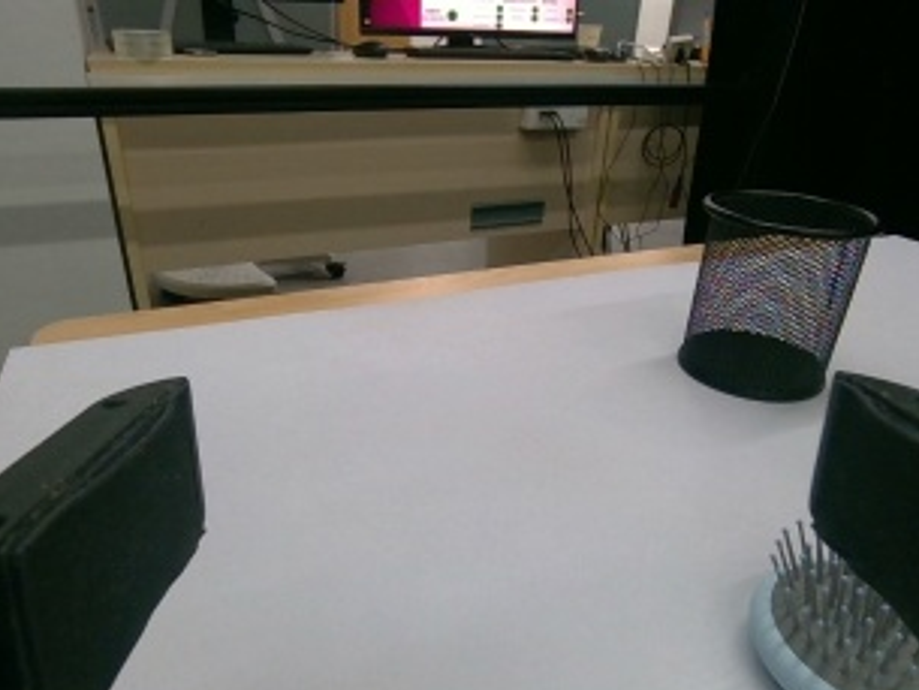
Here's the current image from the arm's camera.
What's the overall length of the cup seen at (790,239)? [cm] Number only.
12.5
